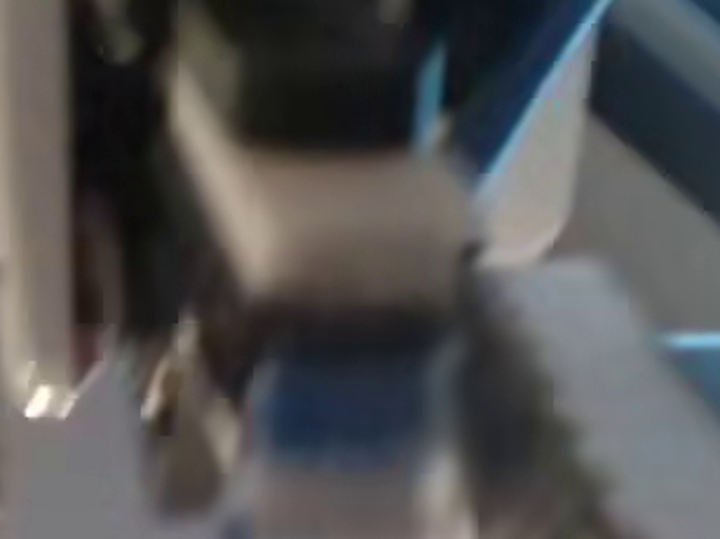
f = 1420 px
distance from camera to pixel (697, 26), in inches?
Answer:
Around 96.2 inches.
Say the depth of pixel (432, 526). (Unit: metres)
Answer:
It's about 0.102 metres away.
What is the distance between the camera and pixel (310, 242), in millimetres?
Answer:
Roughly 111 millimetres from the viewpoint.
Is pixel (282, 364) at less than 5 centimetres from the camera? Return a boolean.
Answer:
False
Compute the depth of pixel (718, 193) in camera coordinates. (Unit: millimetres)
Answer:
2494 millimetres, roughly.
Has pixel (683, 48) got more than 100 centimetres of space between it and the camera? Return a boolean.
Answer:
True
